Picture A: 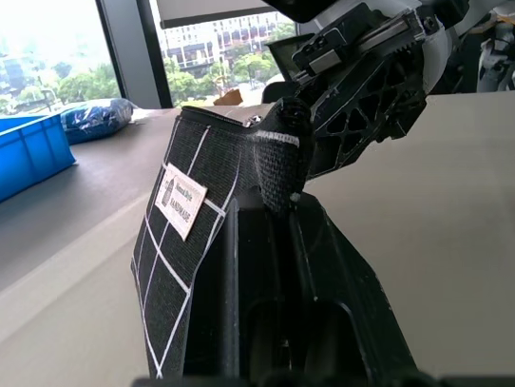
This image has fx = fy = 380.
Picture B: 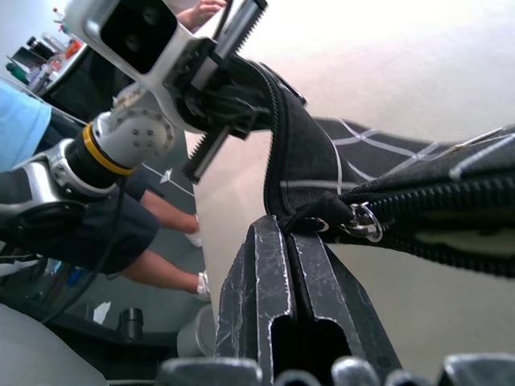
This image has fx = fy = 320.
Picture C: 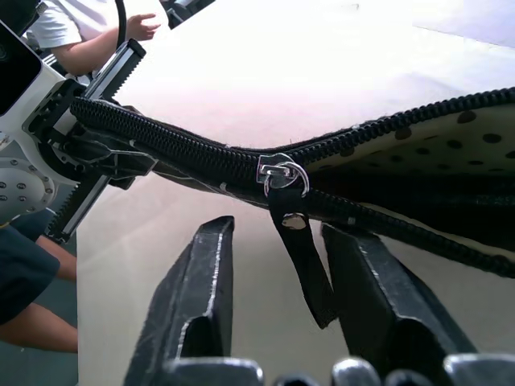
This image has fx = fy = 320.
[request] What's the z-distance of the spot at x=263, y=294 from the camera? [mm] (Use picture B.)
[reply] 60 mm
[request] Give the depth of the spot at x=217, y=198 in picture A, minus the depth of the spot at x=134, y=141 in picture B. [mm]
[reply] -121 mm
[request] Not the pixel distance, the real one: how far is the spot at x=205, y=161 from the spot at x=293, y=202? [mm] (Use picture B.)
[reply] 106 mm
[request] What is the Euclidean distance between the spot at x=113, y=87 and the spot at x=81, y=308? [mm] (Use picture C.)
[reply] 174 mm
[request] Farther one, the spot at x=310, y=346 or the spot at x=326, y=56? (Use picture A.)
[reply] the spot at x=326, y=56
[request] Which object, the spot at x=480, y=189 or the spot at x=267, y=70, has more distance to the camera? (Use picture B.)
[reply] the spot at x=267, y=70
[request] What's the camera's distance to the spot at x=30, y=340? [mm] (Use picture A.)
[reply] 225 mm
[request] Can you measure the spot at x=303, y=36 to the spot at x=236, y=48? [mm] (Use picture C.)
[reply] 104 mm
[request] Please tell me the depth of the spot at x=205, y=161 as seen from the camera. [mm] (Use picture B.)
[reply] 191 mm
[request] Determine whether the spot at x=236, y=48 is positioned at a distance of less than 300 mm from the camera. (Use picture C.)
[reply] no
